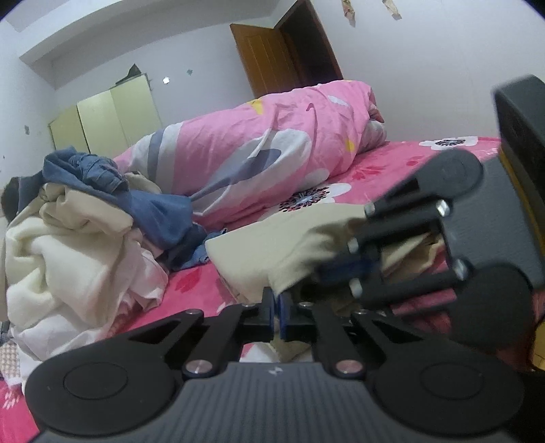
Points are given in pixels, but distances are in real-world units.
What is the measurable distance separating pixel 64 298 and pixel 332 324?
1.181 ft

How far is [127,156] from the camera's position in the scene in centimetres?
56.1

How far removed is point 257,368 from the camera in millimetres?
61

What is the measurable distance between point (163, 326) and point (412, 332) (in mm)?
91

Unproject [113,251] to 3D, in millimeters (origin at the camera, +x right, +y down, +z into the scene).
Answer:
(-246, 29, 335)

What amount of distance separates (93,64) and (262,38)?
196.7cm

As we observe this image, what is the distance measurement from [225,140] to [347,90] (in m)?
0.70

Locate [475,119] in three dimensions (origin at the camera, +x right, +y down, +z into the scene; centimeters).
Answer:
(131.4, -74.4, 113.9)

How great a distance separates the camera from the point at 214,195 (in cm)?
55.9

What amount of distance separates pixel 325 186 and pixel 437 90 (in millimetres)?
1466

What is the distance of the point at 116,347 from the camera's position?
6.2cm

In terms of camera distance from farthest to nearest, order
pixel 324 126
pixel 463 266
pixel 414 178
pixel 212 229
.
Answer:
pixel 324 126 → pixel 212 229 → pixel 414 178 → pixel 463 266

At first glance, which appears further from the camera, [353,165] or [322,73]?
[322,73]

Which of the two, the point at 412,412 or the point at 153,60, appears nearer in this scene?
the point at 412,412

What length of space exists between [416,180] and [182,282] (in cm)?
39.1

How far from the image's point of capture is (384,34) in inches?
53.60

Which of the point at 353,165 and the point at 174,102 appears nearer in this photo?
the point at 353,165

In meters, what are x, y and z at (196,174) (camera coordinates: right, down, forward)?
(-0.184, -0.139, 0.575)

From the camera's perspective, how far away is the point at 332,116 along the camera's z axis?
753 millimetres

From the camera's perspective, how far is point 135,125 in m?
1.93

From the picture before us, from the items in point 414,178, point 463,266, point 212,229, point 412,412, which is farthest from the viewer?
point 212,229

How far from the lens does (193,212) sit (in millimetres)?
568

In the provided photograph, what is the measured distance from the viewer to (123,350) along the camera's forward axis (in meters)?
0.06
